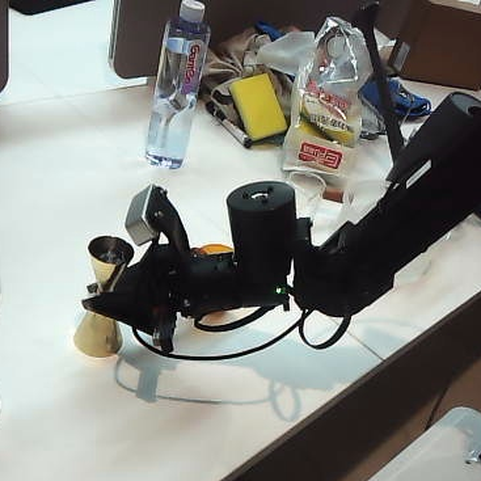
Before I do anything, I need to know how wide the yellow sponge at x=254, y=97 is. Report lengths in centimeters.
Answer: 7.2
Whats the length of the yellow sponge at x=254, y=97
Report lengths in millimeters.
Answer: 105
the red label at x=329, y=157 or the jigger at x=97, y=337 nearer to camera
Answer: jigger
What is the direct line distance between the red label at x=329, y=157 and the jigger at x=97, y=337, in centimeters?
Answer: 54.1
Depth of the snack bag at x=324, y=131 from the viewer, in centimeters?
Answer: 98.3
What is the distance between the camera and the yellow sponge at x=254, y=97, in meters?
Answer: 1.033
